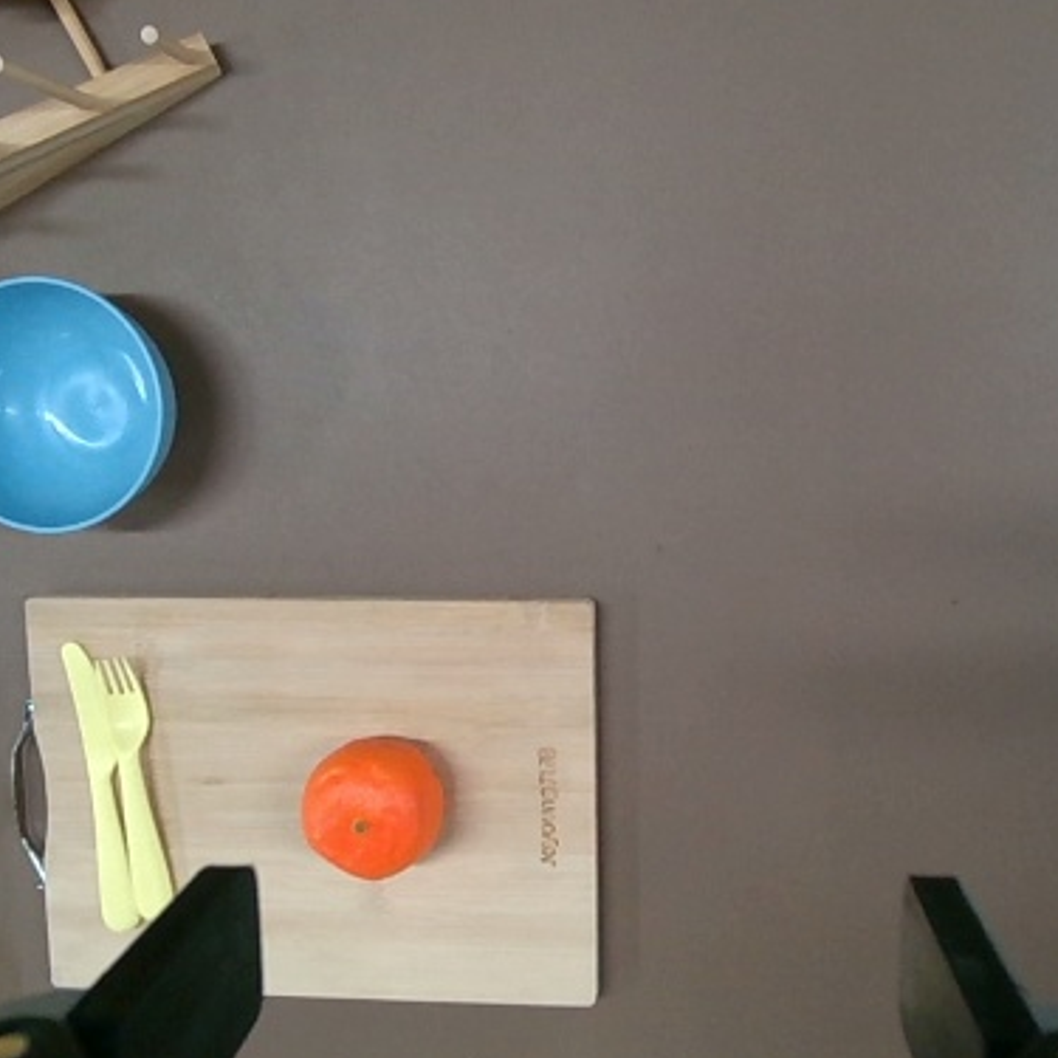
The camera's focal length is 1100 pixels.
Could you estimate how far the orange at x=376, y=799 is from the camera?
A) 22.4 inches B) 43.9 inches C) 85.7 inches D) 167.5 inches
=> A
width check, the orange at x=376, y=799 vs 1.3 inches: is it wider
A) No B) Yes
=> B
